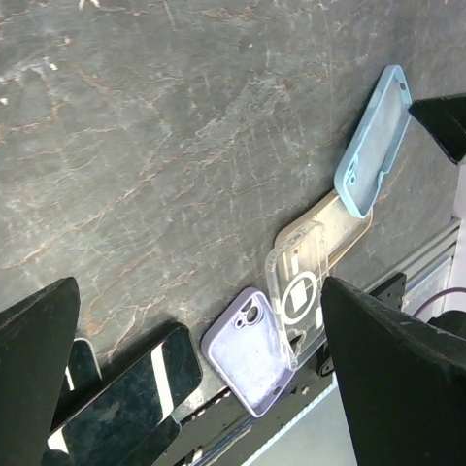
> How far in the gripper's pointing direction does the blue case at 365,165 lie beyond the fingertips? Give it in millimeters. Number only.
243
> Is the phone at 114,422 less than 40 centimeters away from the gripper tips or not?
yes
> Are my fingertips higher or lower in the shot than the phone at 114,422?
higher
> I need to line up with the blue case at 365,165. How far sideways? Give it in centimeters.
16.7 right
